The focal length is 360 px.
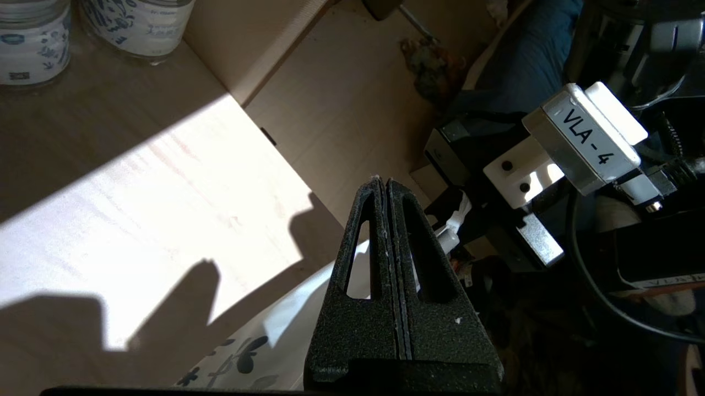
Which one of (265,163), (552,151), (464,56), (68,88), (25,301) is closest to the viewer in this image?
(552,151)

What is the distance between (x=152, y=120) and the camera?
28.4cm

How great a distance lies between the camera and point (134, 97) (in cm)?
27.9

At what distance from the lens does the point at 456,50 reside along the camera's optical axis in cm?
206.7

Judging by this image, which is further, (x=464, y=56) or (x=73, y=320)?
(x=464, y=56)

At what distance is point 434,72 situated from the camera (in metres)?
1.86

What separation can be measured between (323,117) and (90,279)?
3.995ft

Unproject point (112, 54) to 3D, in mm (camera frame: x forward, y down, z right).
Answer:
(270, -113, -184)

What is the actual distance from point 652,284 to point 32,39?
0.54 metres

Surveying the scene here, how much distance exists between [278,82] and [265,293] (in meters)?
1.13

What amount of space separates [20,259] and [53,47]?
12.9 cm

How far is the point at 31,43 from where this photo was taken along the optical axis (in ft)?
0.65

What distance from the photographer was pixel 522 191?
0.20 metres

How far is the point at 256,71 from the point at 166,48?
2.71 inches

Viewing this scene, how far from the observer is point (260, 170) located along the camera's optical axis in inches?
13.20

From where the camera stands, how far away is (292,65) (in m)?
1.35

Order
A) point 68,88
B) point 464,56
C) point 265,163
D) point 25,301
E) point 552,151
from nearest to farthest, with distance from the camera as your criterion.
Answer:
point 552,151 → point 25,301 → point 68,88 → point 265,163 → point 464,56

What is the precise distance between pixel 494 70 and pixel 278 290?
45.61 inches

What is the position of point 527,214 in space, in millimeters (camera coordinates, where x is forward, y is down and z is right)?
(210, 7, 102)

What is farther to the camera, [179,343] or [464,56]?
[464,56]

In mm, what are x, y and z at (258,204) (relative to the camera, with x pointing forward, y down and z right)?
(324, 2, -87)

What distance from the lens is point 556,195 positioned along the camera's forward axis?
0.719 feet
